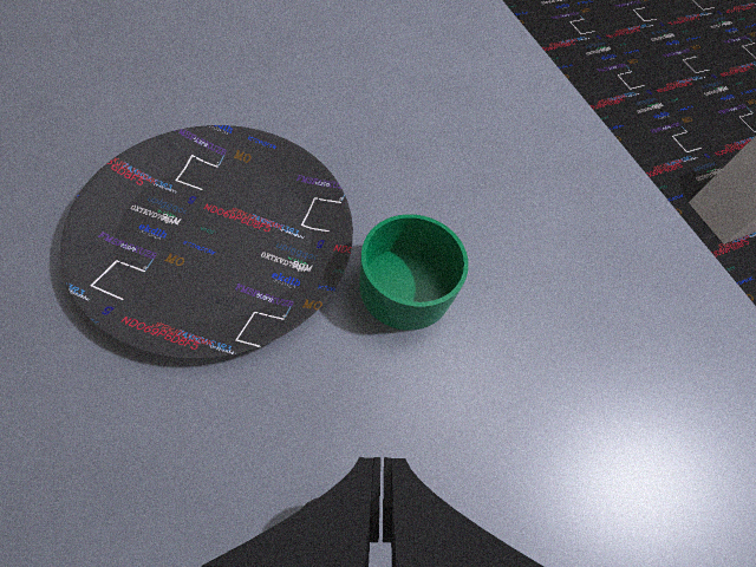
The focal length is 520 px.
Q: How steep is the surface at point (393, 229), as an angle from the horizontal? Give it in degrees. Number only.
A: 88
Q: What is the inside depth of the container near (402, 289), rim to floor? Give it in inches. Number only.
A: 1.6
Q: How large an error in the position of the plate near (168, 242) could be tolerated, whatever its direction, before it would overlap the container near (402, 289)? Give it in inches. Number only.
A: 0.4
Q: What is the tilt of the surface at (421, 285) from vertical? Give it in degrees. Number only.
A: 90
